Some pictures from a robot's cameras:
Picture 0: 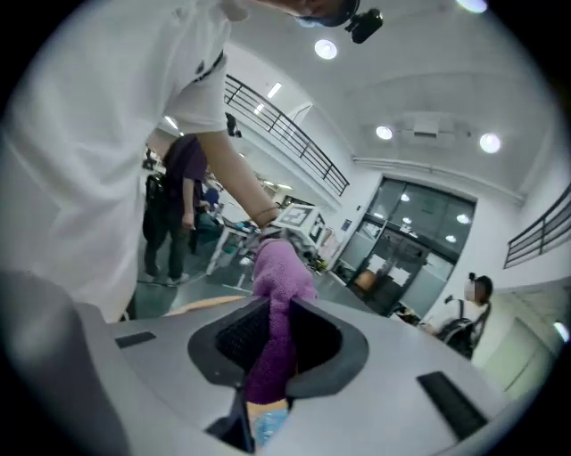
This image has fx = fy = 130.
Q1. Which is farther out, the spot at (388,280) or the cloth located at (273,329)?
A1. The spot at (388,280).

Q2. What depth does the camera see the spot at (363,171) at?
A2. 4.57 metres.

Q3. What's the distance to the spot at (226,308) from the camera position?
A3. 0.08 metres.

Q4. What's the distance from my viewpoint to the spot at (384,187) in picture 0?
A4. 4.06 metres.

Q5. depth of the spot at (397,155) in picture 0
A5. 3.23 metres.

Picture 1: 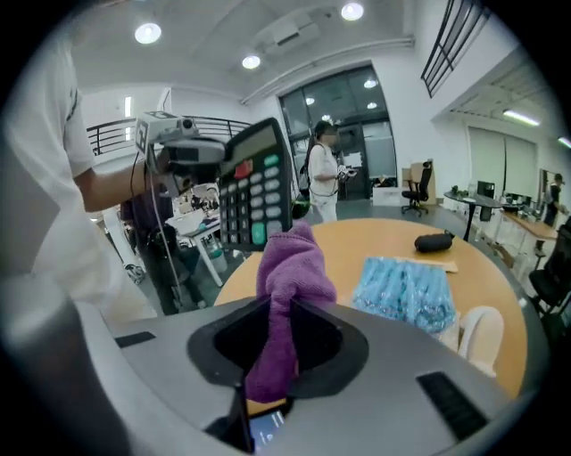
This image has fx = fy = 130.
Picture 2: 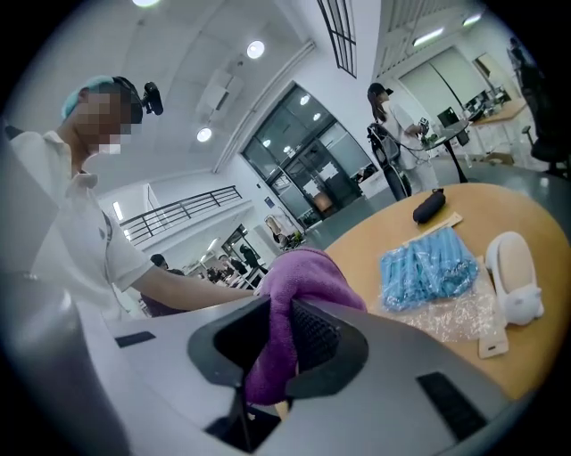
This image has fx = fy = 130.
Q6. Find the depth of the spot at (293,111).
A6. 3.59 metres.

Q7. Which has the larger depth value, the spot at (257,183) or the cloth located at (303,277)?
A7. The spot at (257,183).

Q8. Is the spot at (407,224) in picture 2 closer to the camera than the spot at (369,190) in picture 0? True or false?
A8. True.

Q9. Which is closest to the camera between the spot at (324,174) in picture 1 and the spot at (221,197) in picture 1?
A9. The spot at (221,197) in picture 1.

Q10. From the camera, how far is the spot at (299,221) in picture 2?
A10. 5.12 metres.

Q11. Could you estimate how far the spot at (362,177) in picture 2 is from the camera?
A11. 3.50 metres.

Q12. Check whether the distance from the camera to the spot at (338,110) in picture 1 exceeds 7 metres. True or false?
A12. False.

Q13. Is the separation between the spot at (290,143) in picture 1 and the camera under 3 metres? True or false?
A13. False.

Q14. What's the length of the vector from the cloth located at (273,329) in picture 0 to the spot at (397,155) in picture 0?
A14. 5.47 metres.

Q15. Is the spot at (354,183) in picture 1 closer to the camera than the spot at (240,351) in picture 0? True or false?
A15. False.

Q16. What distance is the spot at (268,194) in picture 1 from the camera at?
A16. 0.12 metres.

